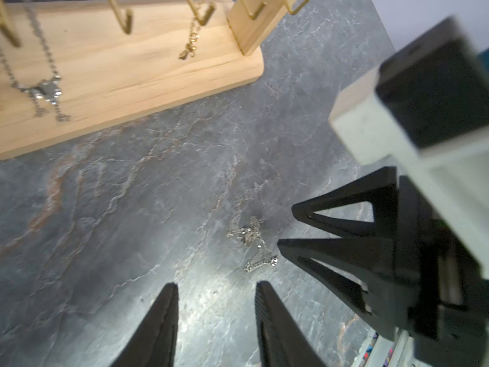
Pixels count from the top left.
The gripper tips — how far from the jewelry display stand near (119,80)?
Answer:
151 mm.
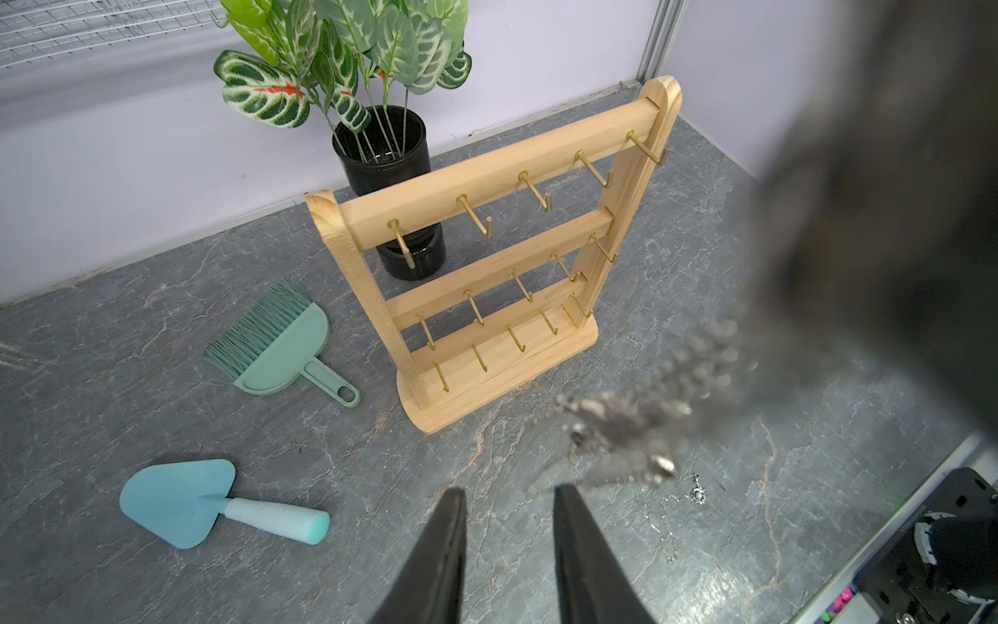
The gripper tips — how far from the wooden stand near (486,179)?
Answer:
157 mm.
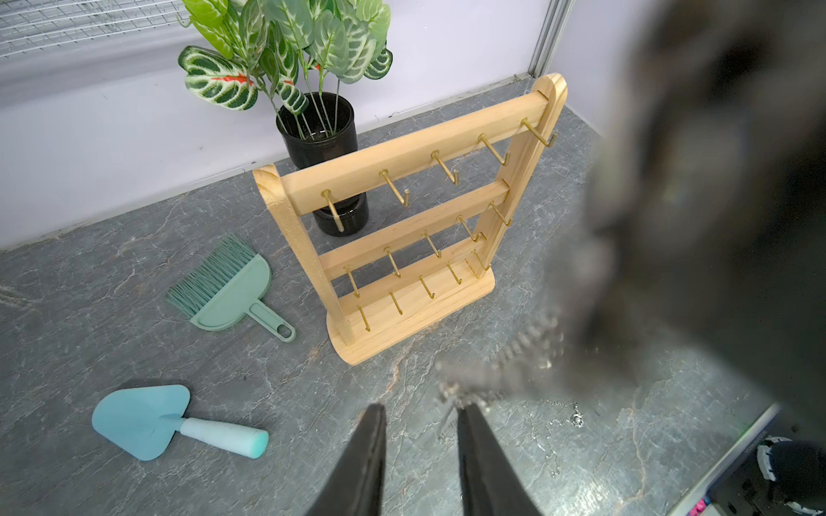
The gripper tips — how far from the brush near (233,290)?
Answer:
423 mm.
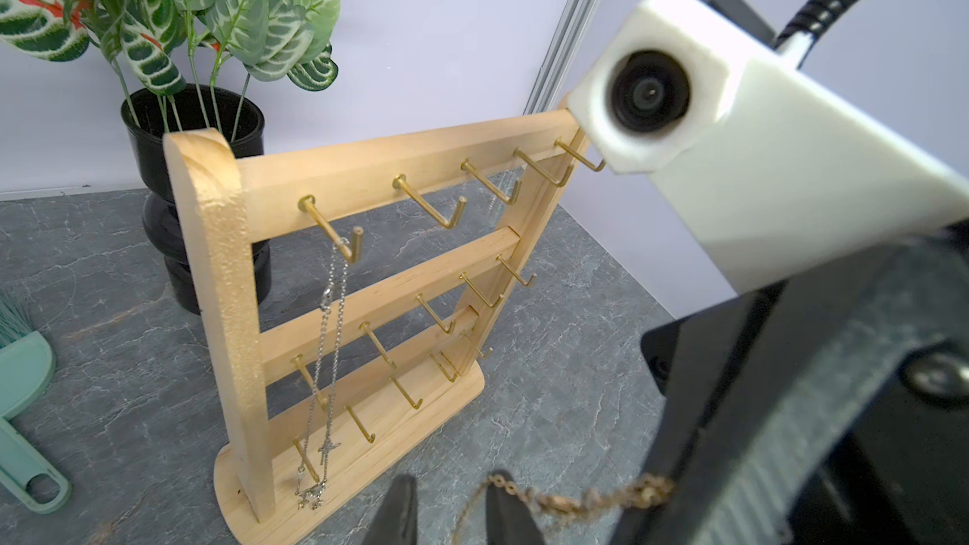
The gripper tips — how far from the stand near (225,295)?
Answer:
91 mm.
